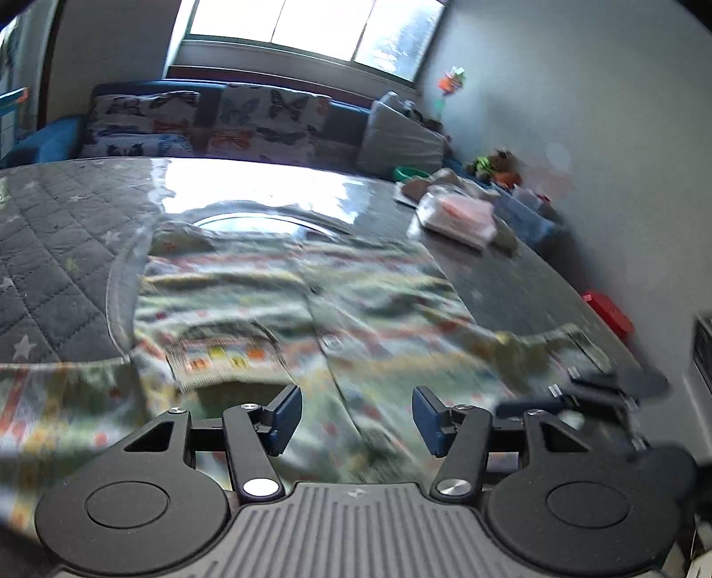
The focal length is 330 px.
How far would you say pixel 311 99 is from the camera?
5.164ft

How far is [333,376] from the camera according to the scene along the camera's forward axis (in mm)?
232

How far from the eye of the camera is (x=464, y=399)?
0.837 ft

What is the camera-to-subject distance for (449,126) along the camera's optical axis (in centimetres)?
229.4

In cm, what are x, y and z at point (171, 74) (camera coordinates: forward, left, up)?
(137.5, 114.0, 145.8)

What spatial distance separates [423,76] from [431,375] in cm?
318.5

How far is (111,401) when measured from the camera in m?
0.154

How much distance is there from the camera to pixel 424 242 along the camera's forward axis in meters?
0.492

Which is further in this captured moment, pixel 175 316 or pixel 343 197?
pixel 343 197

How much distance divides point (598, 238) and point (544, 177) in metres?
0.523

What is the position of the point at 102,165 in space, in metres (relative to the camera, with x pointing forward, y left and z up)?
(0.389, 0.430, 0.248)

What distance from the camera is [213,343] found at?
0.222m

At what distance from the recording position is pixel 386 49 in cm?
224.9

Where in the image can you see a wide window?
[307,34]

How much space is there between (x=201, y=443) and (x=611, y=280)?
1.897 meters

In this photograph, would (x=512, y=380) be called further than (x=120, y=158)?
No

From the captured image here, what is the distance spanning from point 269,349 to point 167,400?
0.092 metres

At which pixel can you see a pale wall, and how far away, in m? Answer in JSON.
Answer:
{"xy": [579, 111], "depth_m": 1.356}

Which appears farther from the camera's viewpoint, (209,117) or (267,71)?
(267,71)
